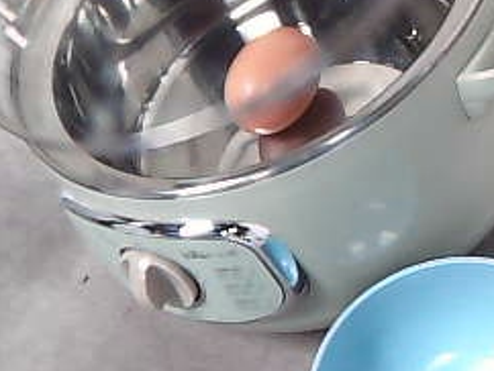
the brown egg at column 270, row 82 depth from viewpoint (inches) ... 17.5
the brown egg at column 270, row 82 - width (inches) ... 2.1
